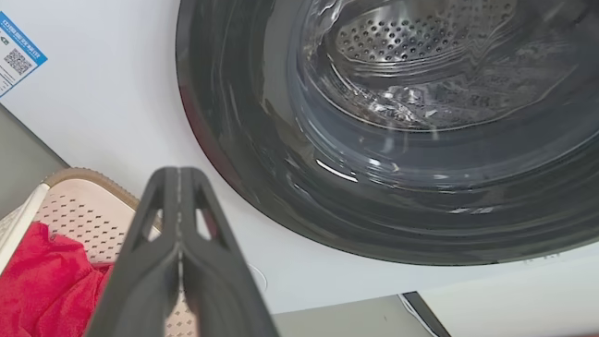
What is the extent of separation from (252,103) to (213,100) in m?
0.039

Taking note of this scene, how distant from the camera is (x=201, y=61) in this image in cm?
39.8

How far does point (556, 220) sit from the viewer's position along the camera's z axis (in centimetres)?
51.6

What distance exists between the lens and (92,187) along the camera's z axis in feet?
1.432

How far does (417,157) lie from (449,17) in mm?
156

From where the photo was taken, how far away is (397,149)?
0.524 m

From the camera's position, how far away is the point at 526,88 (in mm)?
482

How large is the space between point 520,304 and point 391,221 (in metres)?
1.010

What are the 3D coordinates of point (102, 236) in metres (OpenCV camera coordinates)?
(-0.219, 0.080, 0.482)

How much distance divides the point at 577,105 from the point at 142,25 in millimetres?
411

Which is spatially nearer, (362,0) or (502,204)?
(362,0)

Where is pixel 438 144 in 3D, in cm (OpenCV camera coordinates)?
(14.3, -2.8, 52.7)

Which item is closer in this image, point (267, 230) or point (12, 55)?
point (12, 55)

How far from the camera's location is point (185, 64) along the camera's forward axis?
40.1 cm

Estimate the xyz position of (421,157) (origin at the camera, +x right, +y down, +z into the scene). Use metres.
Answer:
(0.126, -0.014, 0.529)

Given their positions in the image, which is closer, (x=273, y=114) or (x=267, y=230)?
(x=273, y=114)

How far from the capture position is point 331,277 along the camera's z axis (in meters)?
0.647

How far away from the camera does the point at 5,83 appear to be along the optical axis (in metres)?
0.454

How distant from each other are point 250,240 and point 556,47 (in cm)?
38.4

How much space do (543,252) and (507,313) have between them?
969 millimetres

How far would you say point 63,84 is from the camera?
0.450 meters
